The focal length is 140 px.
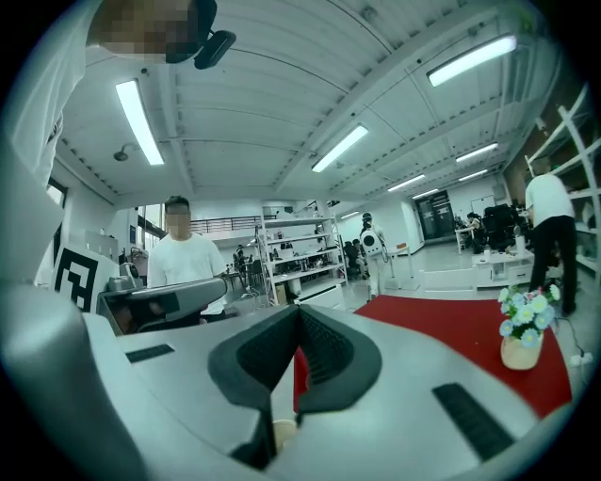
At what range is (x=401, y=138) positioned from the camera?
6.712 feet

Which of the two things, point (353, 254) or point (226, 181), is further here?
point (353, 254)

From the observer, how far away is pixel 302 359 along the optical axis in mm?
441

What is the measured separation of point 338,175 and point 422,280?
3.370m

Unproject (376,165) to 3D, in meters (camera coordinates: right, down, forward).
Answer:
(1.811, -1.797, 2.898)

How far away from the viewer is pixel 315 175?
3301mm

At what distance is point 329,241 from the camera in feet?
12.934

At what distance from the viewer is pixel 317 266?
11.160ft

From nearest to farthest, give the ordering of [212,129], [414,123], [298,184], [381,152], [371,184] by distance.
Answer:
[212,129]
[414,123]
[381,152]
[298,184]
[371,184]

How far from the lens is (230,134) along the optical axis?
1.567 m

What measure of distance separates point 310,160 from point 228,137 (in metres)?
1.585

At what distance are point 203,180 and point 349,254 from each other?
164.16 inches

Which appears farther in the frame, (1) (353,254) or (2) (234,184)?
(1) (353,254)

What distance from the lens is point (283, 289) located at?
2628mm

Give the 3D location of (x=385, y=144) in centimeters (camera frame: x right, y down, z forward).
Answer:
(171.1, -192.4, 224.8)

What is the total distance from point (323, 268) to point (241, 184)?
2746 mm

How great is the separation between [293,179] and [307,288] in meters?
2.673

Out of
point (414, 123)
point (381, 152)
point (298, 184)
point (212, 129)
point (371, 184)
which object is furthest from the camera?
point (371, 184)

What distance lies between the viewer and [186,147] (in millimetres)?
1503

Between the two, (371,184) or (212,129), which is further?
(371,184)

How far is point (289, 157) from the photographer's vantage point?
242.5 centimetres

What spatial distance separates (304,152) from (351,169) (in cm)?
169.5

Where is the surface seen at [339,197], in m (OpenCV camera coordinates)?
(1.289, -1.429, 4.463)
